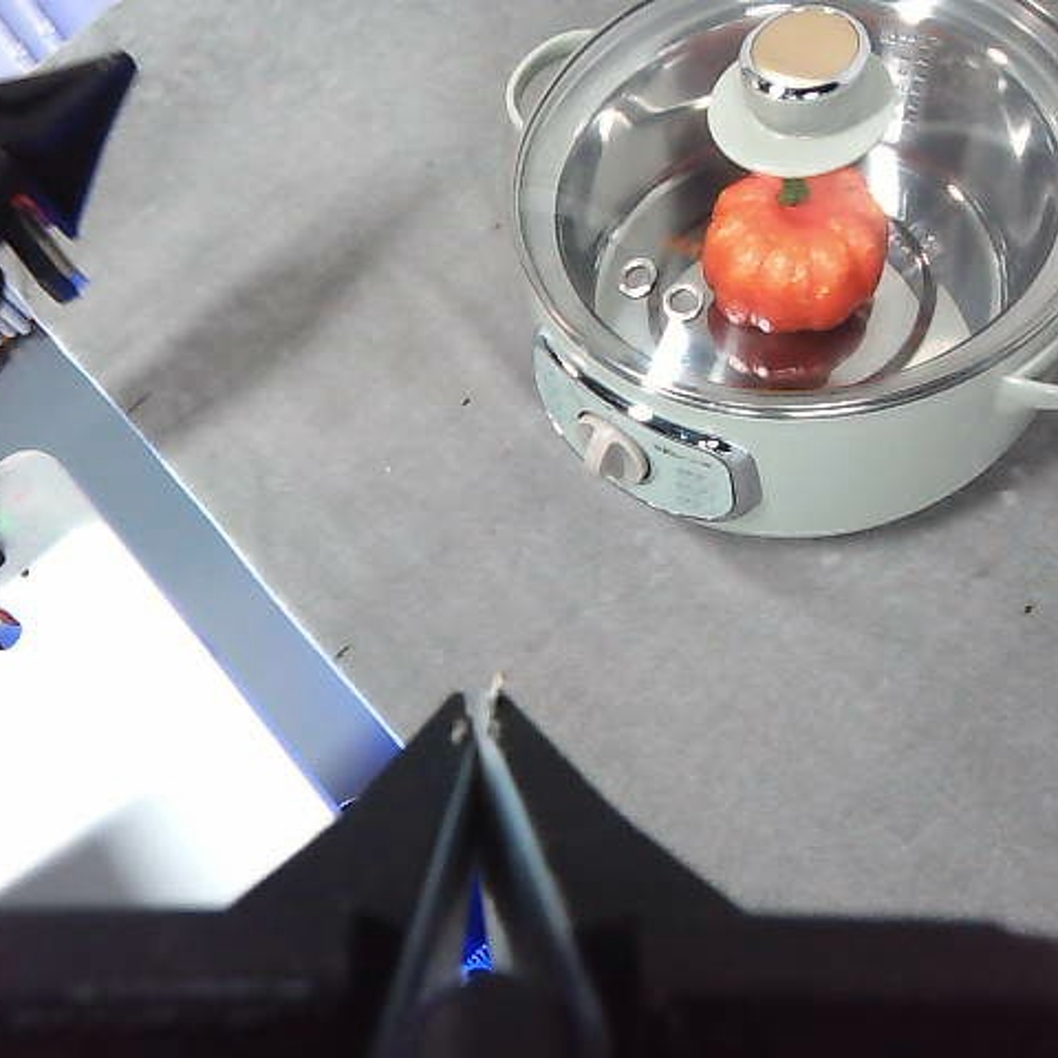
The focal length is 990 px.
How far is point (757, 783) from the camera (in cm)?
45.0
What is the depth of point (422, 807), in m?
0.10
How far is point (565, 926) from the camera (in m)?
0.08
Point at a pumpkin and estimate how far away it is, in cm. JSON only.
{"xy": [796, 250], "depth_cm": 43.7}
